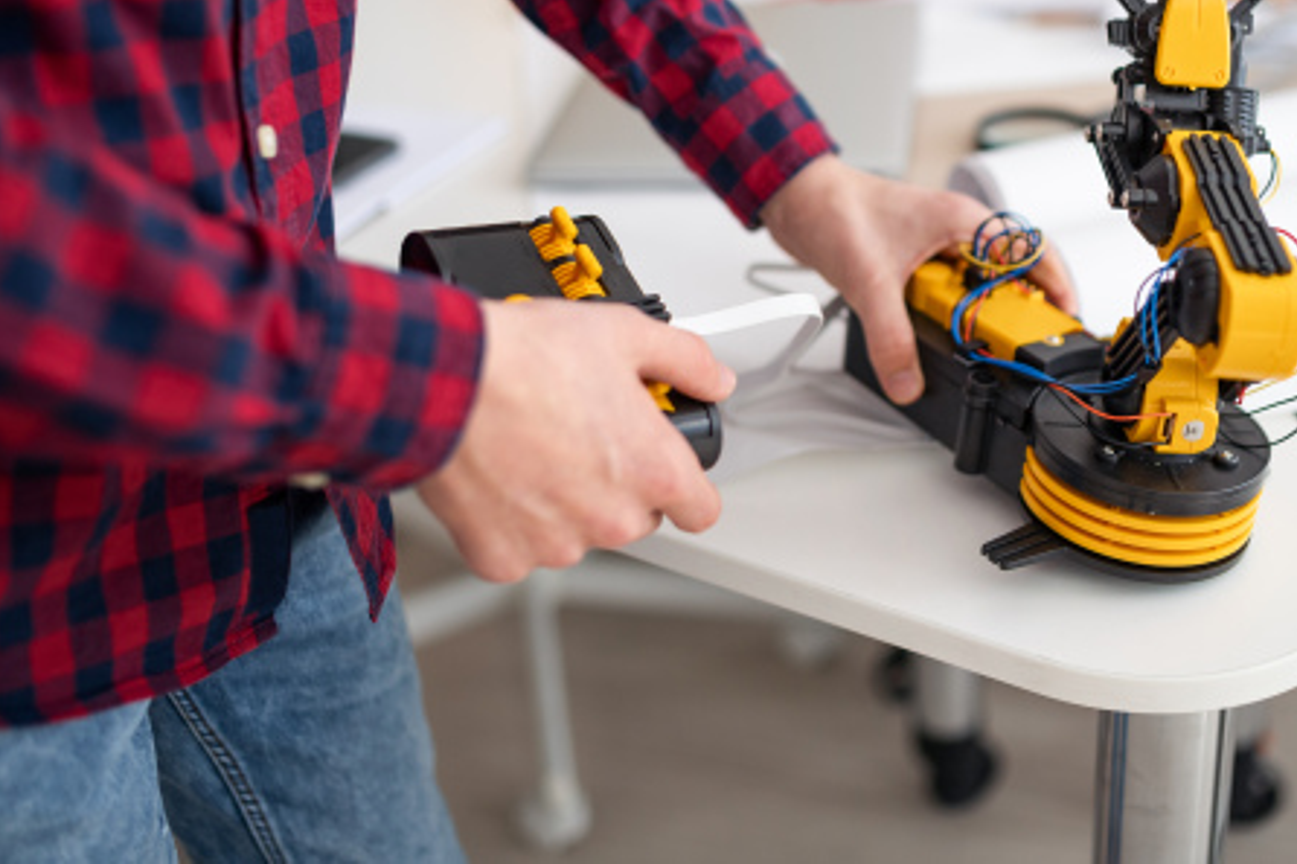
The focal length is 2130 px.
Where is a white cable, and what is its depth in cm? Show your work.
Pixel: (763, 318)
Edges: (673, 324), (821, 327)
Apparent size = √((821 - 673)² + (327 - 324)²) = 148 px
Real size ≈ 6.2 cm
Distance = focal length × real size / apparent size = 2130 × 6.2 / 148 = 89.2 cm
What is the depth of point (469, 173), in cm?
130.1
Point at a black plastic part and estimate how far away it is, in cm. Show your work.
Pixel: (1071, 443)
Edges: (847, 350), (1237, 507)
Apparent size = √((1237 - 847)² + (507 - 350)²) = 420 px
Real size ≈ 16.8 cm
Distance = focal length × real size / apparent size = 2130 × 16.8 / 420 = 85.2 cm
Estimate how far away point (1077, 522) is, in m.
0.843
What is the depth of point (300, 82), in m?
0.869
